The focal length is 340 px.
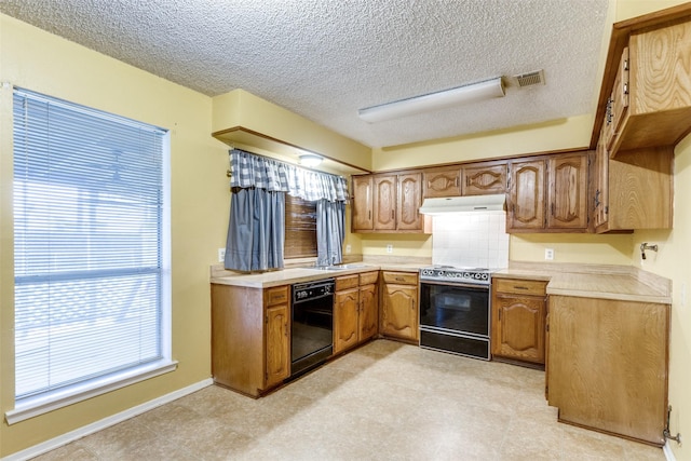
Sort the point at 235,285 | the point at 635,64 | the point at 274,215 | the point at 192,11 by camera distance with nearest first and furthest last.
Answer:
1. the point at 635,64
2. the point at 192,11
3. the point at 235,285
4. the point at 274,215

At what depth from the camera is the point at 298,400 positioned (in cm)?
262

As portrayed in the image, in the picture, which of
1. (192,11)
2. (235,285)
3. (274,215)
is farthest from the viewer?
(274,215)

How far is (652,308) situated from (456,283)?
5.59 feet

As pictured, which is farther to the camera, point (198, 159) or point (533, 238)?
point (533, 238)

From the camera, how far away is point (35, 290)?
6.53 feet

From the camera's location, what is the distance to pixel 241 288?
276cm

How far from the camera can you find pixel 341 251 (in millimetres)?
4363

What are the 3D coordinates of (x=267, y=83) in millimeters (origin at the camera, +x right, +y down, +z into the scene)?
(-602, -1130, 2629)

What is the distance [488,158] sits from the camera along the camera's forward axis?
3773 millimetres

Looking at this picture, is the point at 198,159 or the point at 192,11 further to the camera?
the point at 198,159

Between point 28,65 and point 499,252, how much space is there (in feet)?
13.9

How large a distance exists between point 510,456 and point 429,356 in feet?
5.33

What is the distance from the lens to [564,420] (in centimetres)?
230

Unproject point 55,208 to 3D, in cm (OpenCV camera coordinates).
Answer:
(-176, -13, 208)

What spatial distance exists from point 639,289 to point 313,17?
2686 mm

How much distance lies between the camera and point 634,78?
4.83 ft

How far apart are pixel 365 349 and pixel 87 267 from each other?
2704mm

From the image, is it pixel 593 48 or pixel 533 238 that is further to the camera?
pixel 533 238

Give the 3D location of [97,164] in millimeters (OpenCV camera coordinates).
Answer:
(-1639, -436, 2260)

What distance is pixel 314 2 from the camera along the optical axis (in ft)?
5.69

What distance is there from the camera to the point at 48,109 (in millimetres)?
2049

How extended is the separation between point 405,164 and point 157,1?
318 centimetres
